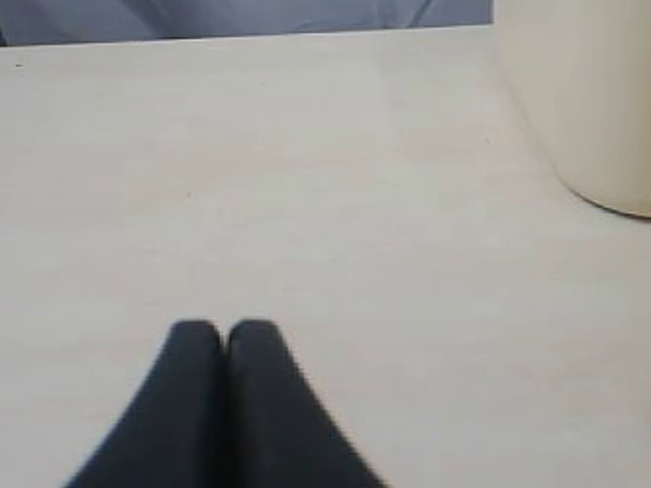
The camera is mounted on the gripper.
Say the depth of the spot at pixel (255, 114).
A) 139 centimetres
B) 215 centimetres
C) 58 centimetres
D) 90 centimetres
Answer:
C
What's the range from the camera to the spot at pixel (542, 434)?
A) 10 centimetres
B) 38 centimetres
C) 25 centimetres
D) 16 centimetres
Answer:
B
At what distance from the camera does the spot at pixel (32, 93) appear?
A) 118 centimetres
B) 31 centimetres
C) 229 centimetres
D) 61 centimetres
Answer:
D
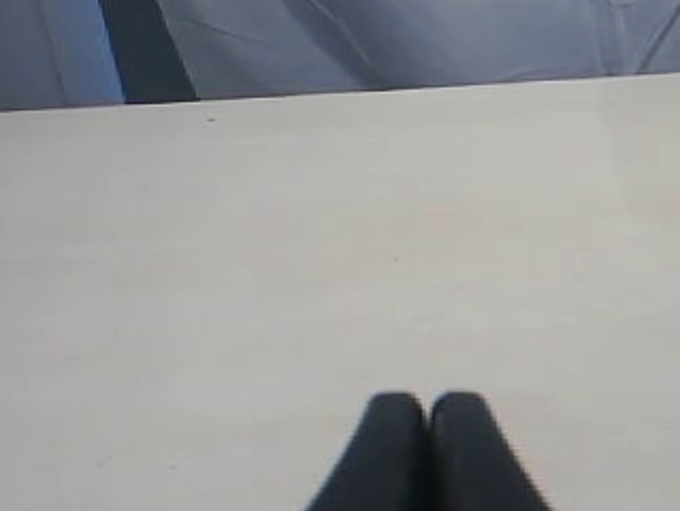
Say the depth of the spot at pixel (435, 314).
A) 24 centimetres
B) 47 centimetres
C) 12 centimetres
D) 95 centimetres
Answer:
B
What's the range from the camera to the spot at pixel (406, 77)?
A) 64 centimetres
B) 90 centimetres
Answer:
B
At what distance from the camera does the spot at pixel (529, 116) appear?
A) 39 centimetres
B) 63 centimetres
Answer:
B
